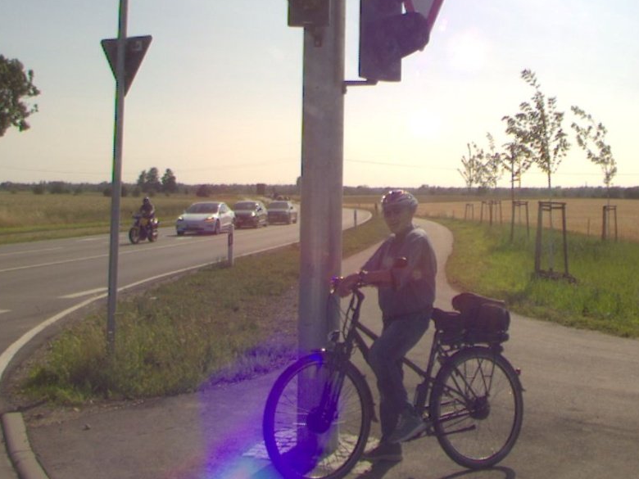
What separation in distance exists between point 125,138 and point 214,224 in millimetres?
29037

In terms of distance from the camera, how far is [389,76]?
5083mm

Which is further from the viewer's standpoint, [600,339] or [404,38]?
[600,339]

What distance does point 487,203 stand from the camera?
56969 mm

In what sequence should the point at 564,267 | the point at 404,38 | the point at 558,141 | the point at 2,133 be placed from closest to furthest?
the point at 404,38 → the point at 558,141 → the point at 564,267 → the point at 2,133

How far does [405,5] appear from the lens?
5.26 m

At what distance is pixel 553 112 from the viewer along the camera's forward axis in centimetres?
1930

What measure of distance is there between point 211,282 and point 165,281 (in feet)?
3.42

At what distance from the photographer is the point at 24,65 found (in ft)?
141

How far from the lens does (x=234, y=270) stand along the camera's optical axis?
58.4 feet

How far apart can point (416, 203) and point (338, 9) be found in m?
1.31

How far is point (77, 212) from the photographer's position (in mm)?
57878

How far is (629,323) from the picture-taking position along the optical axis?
40.4ft

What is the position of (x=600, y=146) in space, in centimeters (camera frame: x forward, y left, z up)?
(3736, -1338, 425)

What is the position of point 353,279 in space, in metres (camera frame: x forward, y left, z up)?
(5.00, -0.22, -0.24)

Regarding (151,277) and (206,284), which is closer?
(206,284)

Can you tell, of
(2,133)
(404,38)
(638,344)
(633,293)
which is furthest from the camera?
(2,133)

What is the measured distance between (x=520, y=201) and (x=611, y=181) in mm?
8054

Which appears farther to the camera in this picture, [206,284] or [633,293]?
[633,293]

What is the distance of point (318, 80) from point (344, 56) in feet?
0.75

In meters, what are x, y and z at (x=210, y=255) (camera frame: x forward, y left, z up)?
(23.11, 3.04, -0.41)

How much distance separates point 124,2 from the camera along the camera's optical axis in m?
7.05

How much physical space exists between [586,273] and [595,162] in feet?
56.7
